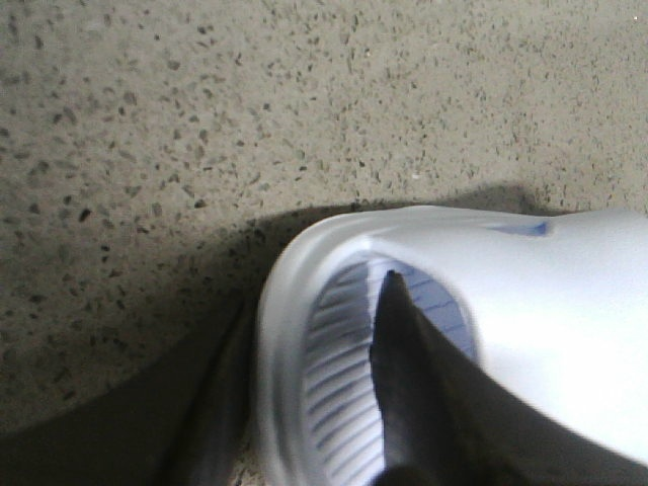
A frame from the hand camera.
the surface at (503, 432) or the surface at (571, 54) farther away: The surface at (571, 54).
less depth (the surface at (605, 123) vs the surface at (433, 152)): The surface at (433, 152).
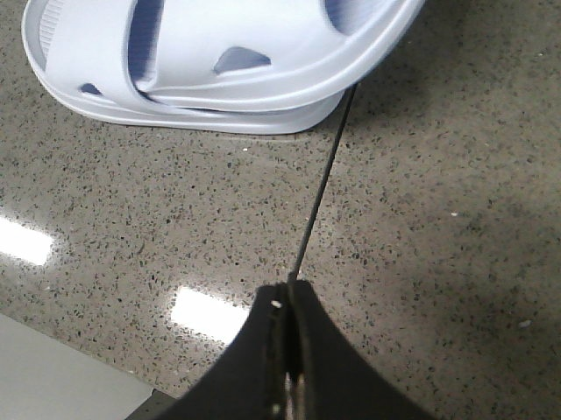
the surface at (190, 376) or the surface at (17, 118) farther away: The surface at (17, 118).
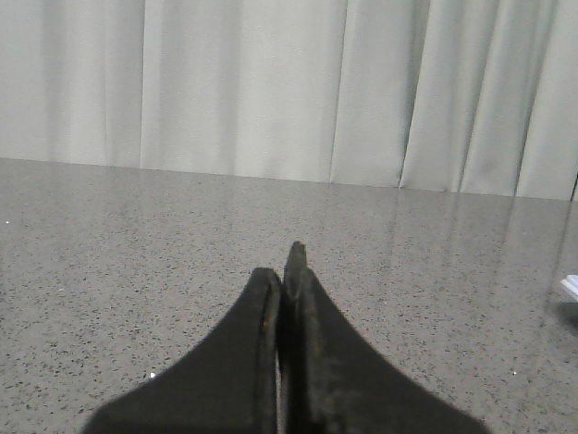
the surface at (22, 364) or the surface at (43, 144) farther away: The surface at (43, 144).
